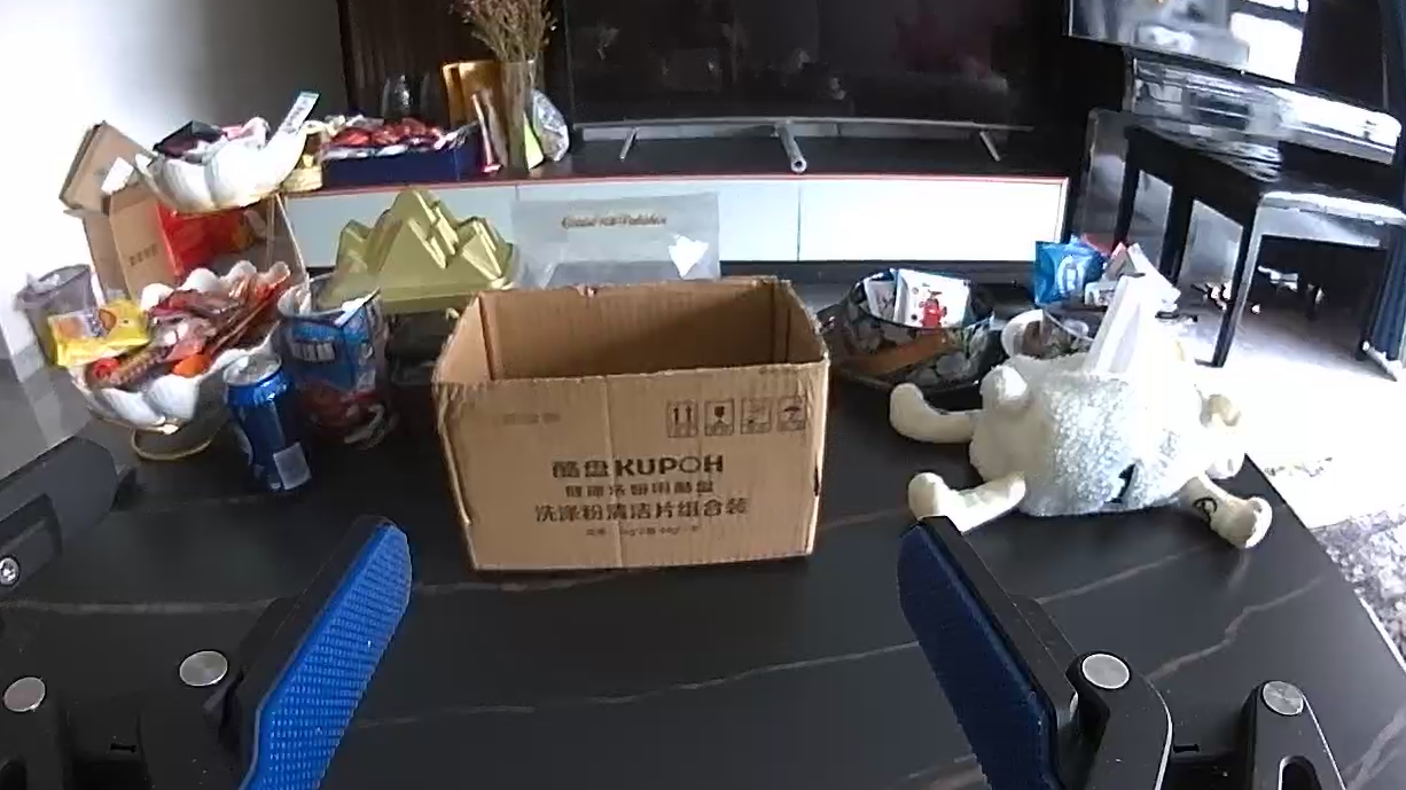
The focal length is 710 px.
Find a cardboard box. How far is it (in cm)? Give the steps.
Pixel: (633, 423)
Opposite edges: (439, 438), (826, 416)
Apparent size = √((826 - 439)² + (438 - 416)²) = 388 px
Actual size ≈ 22.7 cm
Distance from the camera = focal length × actual size / apparent size = 710 × 22.7 / 388 = 41.5 cm
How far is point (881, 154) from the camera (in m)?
1.63
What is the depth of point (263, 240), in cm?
258.5
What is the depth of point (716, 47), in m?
1.66
